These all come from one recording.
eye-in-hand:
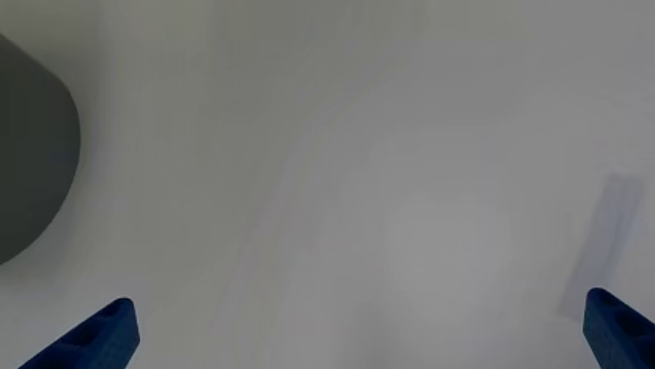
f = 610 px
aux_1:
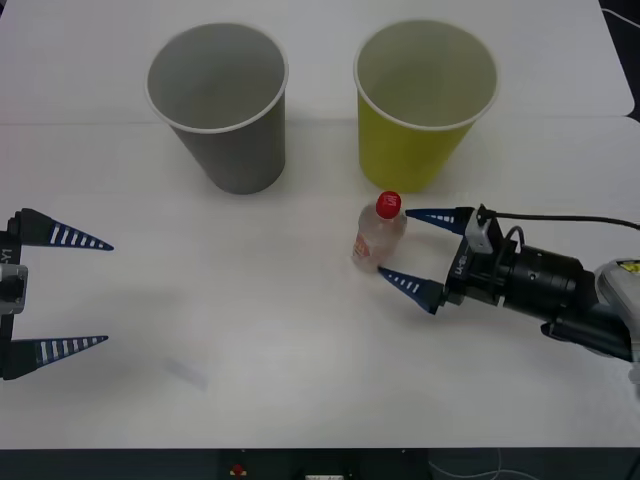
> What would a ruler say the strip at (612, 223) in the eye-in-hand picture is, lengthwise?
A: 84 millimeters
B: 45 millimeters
A: 84 millimeters
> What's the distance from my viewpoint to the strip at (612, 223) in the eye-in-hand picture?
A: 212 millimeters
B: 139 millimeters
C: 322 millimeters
C: 322 millimeters
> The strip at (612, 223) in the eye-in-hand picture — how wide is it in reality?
20 millimeters.
